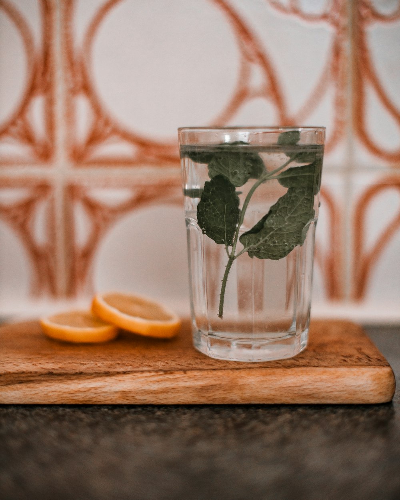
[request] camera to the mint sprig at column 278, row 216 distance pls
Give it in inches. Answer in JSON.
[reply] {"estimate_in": 17.2}
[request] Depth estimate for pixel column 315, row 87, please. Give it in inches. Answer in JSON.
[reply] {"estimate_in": 22.0}
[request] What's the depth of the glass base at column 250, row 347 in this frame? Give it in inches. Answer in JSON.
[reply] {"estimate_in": 17.7}
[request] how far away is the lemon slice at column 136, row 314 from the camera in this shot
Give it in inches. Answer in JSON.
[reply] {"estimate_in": 19.4}
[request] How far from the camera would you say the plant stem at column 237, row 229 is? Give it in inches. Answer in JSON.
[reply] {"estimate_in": 17.3}
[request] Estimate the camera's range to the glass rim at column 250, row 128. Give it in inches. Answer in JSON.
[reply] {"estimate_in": 17.0}
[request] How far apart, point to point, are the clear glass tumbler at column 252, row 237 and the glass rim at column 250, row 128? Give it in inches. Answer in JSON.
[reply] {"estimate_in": 2.3}
